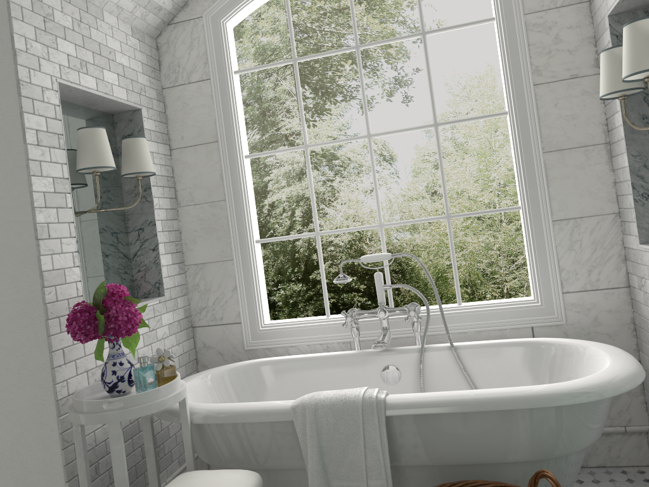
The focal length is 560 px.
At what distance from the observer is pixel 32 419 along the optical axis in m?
2.34

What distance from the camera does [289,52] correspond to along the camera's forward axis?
862 centimetres

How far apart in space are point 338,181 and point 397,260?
4.86ft

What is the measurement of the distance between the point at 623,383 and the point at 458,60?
22.0 feet

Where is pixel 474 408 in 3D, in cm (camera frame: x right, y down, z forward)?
(54, 67, 201)

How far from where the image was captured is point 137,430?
9.21ft

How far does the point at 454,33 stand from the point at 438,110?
3.66 ft

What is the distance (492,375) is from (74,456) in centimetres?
194

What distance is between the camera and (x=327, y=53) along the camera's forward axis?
329cm

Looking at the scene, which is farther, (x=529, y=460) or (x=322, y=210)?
(x=322, y=210)

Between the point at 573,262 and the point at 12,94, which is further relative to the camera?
the point at 573,262

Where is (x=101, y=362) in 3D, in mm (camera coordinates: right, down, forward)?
(-1035, 662, 2610)

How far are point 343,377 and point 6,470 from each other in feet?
5.18

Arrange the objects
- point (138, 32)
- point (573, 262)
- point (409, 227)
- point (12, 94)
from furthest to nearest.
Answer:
1. point (409, 227)
2. point (138, 32)
3. point (573, 262)
4. point (12, 94)

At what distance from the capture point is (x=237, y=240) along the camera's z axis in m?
3.40

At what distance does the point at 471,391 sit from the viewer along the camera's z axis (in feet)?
6.82

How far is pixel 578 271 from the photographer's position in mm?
2957

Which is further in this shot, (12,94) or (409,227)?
(409,227)

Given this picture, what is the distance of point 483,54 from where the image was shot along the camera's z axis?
795cm

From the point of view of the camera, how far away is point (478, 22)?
3.09 m

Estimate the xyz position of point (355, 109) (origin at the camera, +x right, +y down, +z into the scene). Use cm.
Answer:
(47, -165, 839)

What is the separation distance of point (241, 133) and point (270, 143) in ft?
17.6

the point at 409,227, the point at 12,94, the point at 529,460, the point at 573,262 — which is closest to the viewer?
the point at 529,460
